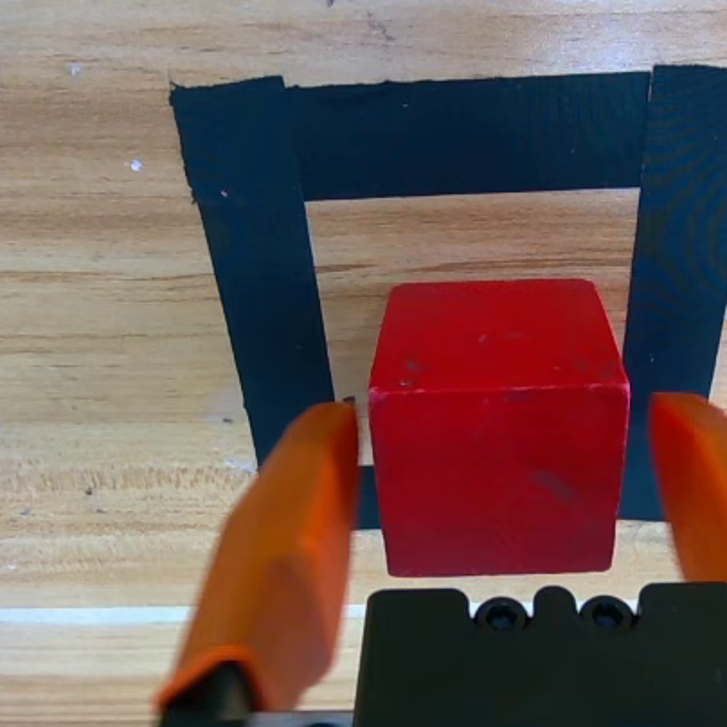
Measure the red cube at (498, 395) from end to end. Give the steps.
Real size ≈ 5.3 cm
Opposite edges: (495, 283), (504, 573)
Size in pixels = √((504 - 495)² + (573 - 283)²) = 290 px
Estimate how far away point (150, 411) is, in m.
0.16
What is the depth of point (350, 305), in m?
0.14
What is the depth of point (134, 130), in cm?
12.5
